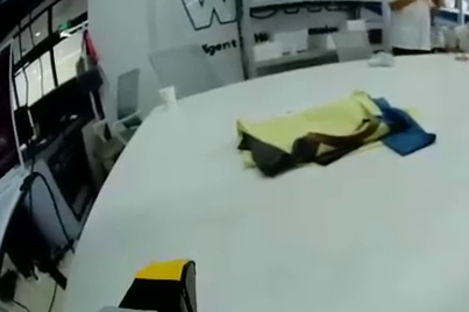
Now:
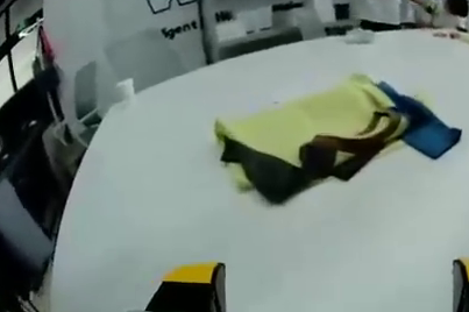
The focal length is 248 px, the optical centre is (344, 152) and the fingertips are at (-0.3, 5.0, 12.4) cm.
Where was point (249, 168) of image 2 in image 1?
[254, 153]
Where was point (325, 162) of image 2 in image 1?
[309, 151]
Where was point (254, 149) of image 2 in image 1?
[261, 140]
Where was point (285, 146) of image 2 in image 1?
[284, 139]
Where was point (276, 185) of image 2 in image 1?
[269, 164]
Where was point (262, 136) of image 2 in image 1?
[269, 132]
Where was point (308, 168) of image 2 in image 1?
[296, 155]
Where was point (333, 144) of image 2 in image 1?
[318, 139]
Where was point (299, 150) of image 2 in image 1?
[293, 142]
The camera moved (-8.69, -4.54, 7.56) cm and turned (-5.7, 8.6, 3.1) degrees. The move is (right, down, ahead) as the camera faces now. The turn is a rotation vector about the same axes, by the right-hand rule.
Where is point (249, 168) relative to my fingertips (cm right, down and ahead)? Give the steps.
In image 1: (254, 153)
Lens distortion: small
Corrected for the turn = (254, 153) rotated by (5.7, -8.6, -3.1) degrees = (208, 134)
Shift in x = 208 - 249 = -41 px
Pixels from centre = 208 - 344 = -136 px
Depth = (focal length · move right - pixels from centre · move ahead) / shift = (248 · (-8.69) - (-136) · 7.56) / (-41) = (-2155.12 - (-1028.16)) / (-41) = -1126.96 / (-41) = 27.5 cm
Right of the camera ≈ -11.2 cm
Down from the camera ≈ 1.9 cm
From the fingertips = (right, down, depth) - fingertips = (-11.2, 1.9, 27.5) - (-0.3, 5.0, 12.4) = (-10.9, -3.1, 15.1) cm
Between the fingers? no
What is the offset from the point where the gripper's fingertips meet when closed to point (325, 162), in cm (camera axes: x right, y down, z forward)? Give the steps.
In image 1: (309, 151)
Lens distortion: small
Corrected for the turn = (309, 151) rotated by (5.7, -8.6, -3.1) degrees = (269, 129)
Shift in x = 269 - 325 = -56 px
Pixels from centre = 269 - 344 = -75 px
Depth = (focal length · move right - pixels from centre · move ahead) / shift = (248 · (-8.69) - (-75) · 7.56) / (-56) = (-2155.12 - (-567)) / (-56) = -1588.12 / (-56) = 28.4 cm
Right of the camera = (x - centre x) · depth / focal length = (325 - 344) · 28.4 / 248 = -2.2 cm
Down from the camera = (y - centre y) · depth / focal length = (162 - 152) · 28.4 / 248 = 1.1 cm
From the fingertips = (right, down, depth) - fingertips = (-2.2, 1.1, 28.4) - (-0.3, 5.0, 12.4) = (-1.9, -3.9, 16.0) cm
Between the fingers? no
